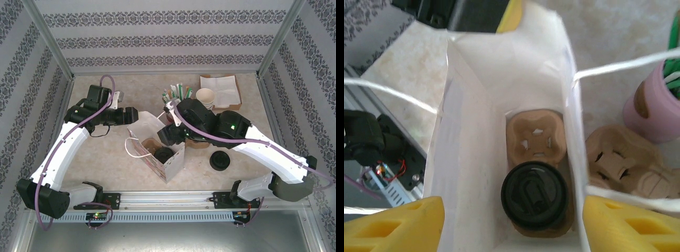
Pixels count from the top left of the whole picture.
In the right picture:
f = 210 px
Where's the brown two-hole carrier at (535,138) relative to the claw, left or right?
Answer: Right.
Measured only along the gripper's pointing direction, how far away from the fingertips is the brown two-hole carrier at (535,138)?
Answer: Around 26.1 cm.
